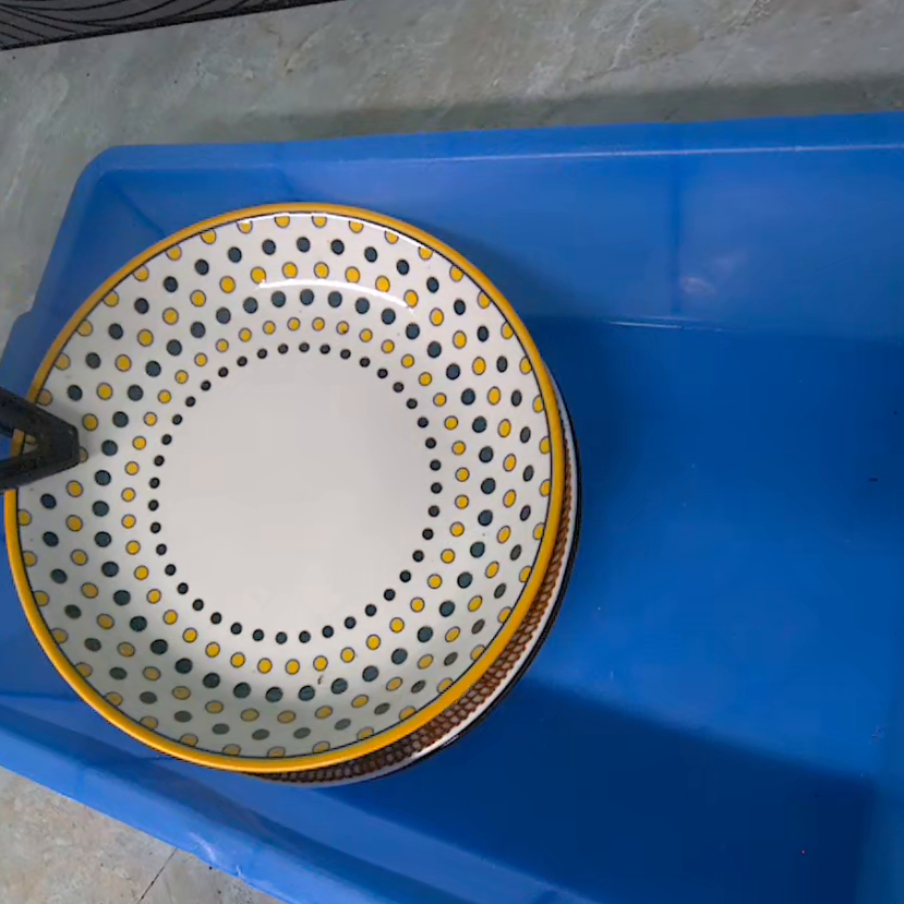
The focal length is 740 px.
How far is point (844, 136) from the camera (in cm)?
20.6
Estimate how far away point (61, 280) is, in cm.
32.0
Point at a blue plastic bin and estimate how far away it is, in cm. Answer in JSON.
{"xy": [791, 748], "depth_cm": 25.4}
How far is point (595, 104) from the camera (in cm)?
35.6
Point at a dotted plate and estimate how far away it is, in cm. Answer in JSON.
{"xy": [289, 562], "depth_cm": 28.7}
